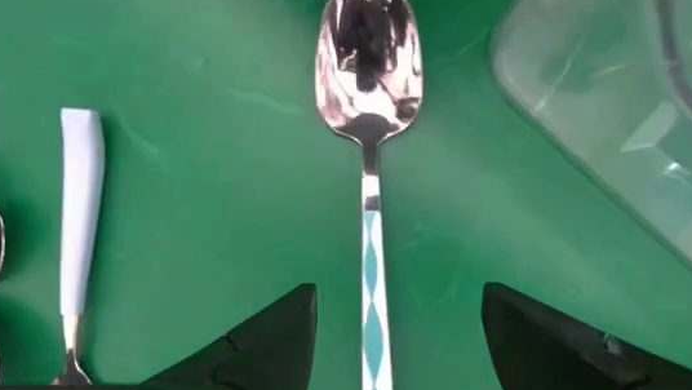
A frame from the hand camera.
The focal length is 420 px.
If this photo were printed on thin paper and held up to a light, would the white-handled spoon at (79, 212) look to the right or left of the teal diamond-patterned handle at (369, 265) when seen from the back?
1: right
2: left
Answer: 1
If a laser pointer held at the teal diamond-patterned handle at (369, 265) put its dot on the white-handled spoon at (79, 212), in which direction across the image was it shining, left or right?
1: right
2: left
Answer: 2
